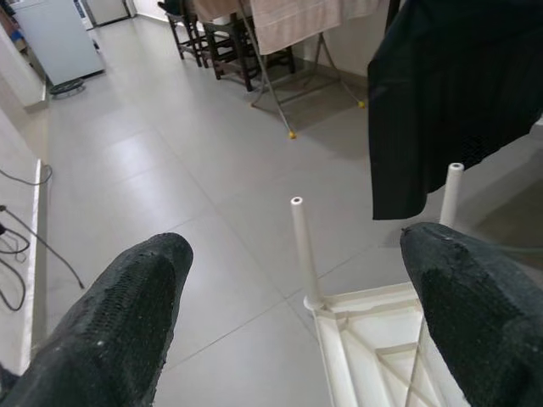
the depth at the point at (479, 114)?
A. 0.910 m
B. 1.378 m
A. 0.910 m
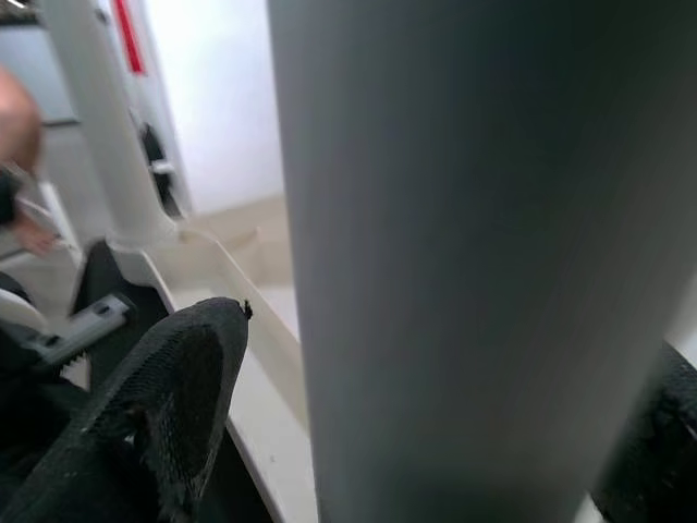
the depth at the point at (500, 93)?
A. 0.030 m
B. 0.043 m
B. 0.043 m
